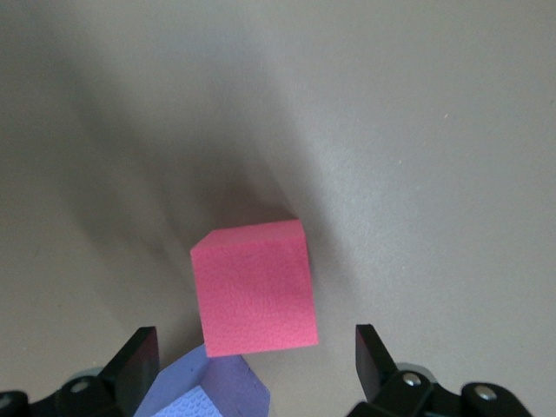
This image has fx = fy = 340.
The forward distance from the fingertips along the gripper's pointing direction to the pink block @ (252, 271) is 0.8 centimeters.
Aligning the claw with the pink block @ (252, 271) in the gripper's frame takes 0.3 centimeters to the left and 2.8 centimeters up.
